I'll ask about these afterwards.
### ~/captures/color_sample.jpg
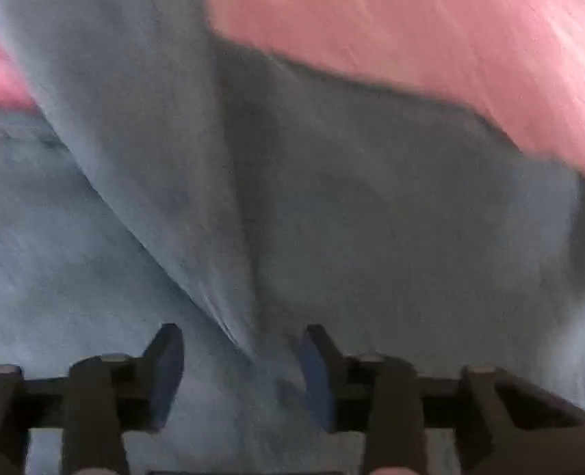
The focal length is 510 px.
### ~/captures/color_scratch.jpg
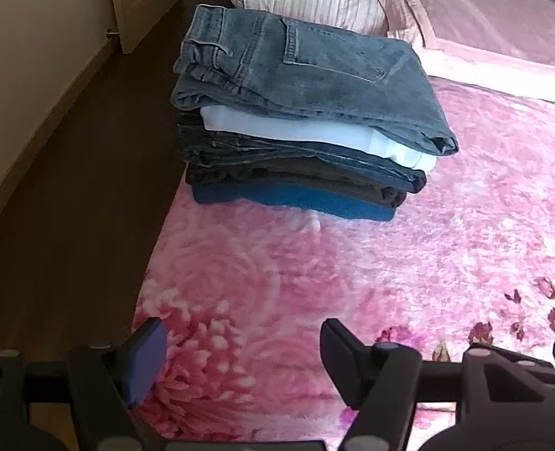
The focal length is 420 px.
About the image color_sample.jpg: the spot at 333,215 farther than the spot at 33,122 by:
0.054 m
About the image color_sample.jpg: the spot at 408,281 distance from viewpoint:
0.271 m
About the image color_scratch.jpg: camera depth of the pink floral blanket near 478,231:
0.596 m
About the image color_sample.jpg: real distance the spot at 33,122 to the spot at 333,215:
0.156 m
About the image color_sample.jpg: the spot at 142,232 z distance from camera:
0.212 m
